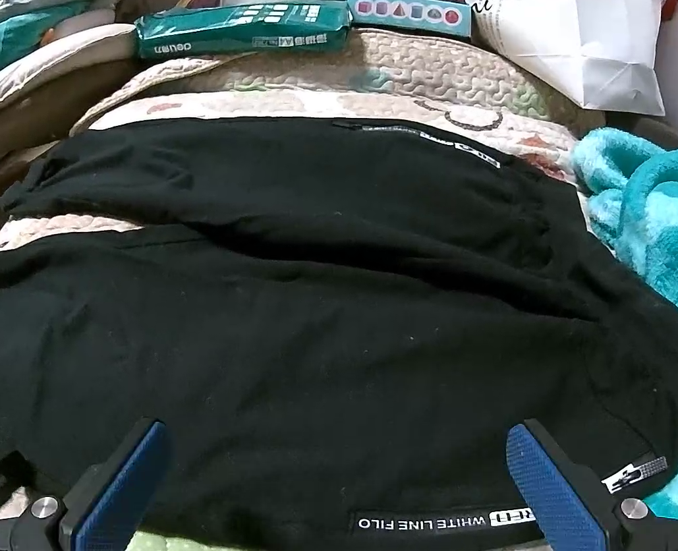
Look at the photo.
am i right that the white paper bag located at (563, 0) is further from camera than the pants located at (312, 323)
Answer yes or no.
yes
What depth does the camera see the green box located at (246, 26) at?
48.6 cm
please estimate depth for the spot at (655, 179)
24.7 cm
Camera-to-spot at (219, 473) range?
14.1 cm
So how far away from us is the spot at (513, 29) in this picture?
48.4 cm
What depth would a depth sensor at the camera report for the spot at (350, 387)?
17.4 cm
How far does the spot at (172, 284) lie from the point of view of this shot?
21.1 cm
